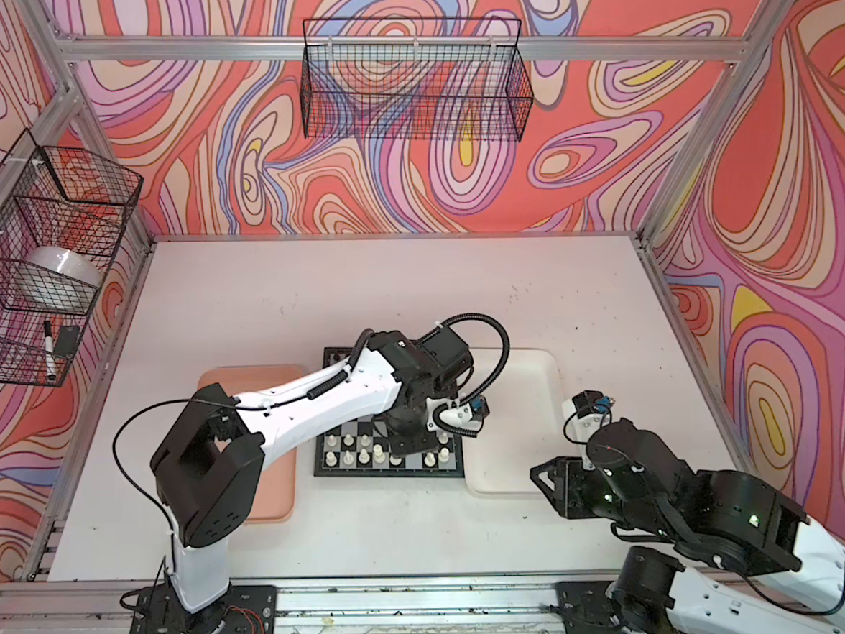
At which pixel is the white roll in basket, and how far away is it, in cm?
(57, 277), 71.1 cm
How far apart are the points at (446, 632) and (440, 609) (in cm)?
3.1
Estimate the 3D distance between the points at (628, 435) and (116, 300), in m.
1.04
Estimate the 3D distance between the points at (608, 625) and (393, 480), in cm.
36.0
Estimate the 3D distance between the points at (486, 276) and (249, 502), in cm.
81.8
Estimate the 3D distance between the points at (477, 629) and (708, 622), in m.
0.29
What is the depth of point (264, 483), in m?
0.88
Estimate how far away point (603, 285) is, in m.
1.15
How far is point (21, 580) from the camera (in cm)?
81.9
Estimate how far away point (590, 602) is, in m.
0.75
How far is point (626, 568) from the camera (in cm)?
68.9
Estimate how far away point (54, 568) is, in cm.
79.2
